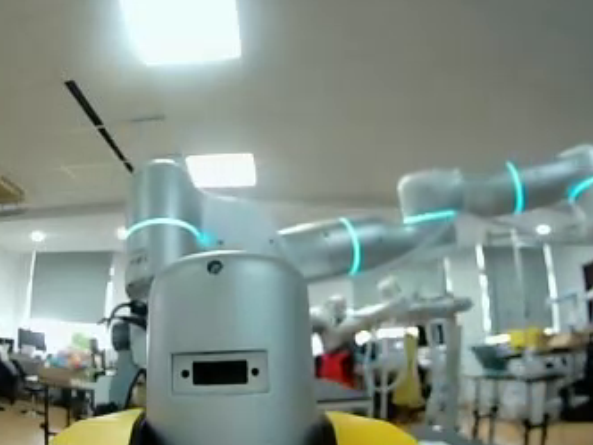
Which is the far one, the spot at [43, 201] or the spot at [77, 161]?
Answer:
In this photo, of the spot at [43, 201] and the spot at [77, 161], the more distant one is the spot at [43, 201].
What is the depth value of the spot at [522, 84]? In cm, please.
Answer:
By my estimate, the spot at [522, 84] is 239 centimetres from the camera.
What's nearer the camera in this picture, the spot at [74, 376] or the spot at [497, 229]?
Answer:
Looking at the spot at [74, 376] and the spot at [497, 229], what sits nearer the lens is the spot at [74, 376].
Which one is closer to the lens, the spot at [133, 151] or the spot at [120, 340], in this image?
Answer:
Between the spot at [133, 151] and the spot at [120, 340], the one more in the foreground is the spot at [120, 340].
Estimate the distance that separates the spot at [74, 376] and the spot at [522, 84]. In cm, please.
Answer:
The direct distance between the spot at [74, 376] and the spot at [522, 84] works out to 363 centimetres.
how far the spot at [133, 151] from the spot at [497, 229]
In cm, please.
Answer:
The real-world distance between the spot at [133, 151] and the spot at [497, 229] is approximately 448 centimetres.
